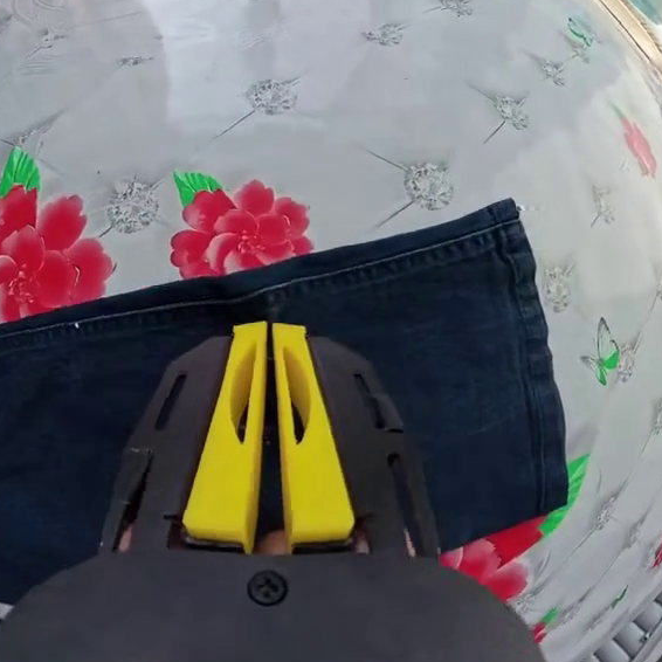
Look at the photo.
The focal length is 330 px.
the surface at (222, 292) depth from viewpoint:
7.9 inches
the surface at (21, 158) depth from viewpoint:
6.9 inches
lens-to-surface at (167, 95) distance:
8.0 inches
the surface at (448, 200) ↔ the surface at (383, 160) distance:
2.3 inches
